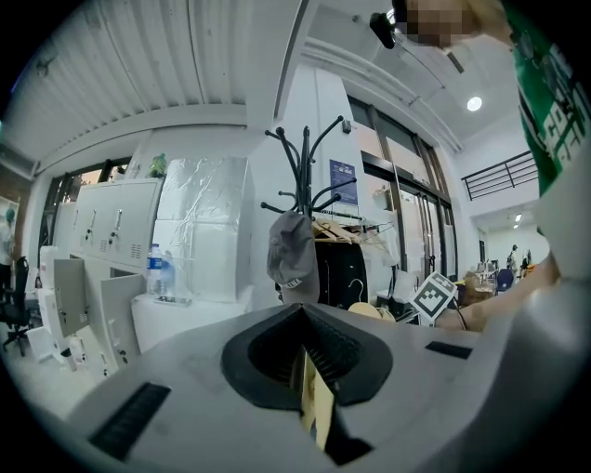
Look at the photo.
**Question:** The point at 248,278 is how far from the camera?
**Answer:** around 85 cm

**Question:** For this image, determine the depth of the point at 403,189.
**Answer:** around 201 cm

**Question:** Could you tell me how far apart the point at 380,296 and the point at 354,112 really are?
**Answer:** around 320 cm

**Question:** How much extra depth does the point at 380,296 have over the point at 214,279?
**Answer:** around 86 cm

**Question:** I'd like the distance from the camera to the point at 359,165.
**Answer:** around 135 cm

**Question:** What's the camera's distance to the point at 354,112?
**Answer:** around 209 cm

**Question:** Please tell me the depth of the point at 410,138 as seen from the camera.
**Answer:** around 257 cm

